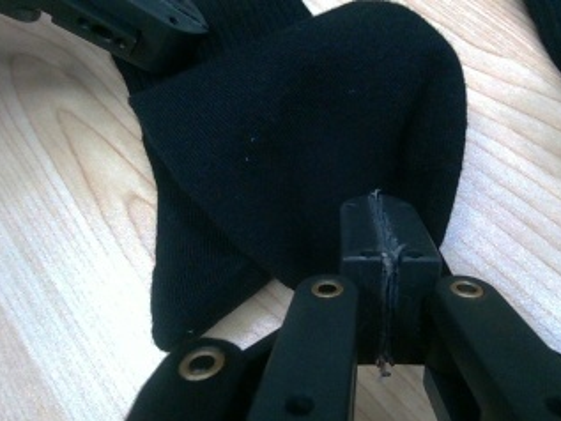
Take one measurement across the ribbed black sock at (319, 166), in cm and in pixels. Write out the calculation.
Real span: about 9.2 cm
Opposite edges: (160, 188), (463, 148)
Span in the image = sqrt((463 - 160)^2 + (188 - 148)^2) = 306 px
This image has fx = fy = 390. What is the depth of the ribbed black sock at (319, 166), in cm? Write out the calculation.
Distance = focal length * real span / span in the image = 390 * 9.2 / 306 = 11.7 cm
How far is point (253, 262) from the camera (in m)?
0.095
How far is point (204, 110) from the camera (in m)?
0.109
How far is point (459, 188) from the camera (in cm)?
12.0
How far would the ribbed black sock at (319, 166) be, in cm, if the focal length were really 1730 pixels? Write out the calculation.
Distance = focal length * real span / span in the image = 1730 * 9.2 / 306 = 52.0 cm
